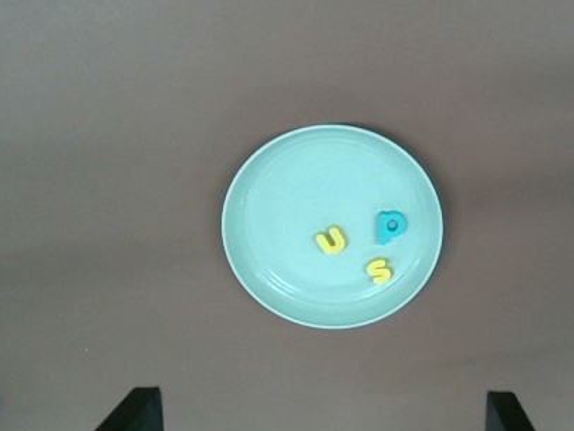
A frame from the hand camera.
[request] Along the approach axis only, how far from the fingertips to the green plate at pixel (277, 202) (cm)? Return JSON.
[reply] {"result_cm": 34.5}
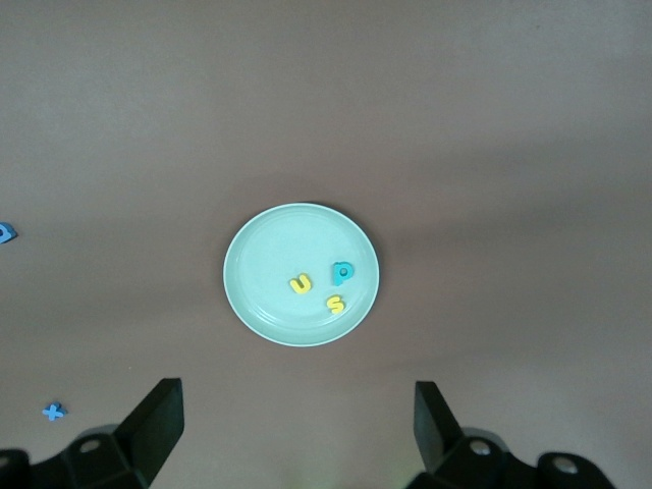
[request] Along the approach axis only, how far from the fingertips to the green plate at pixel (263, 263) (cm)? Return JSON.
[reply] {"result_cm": 35.4}
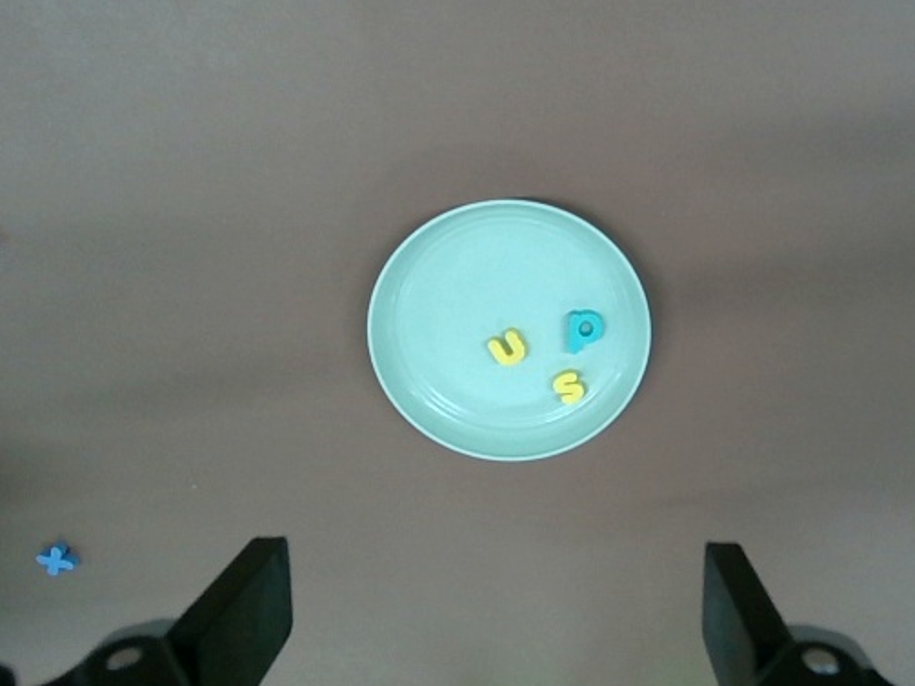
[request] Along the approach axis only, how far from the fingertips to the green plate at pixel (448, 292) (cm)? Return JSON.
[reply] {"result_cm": 34.4}
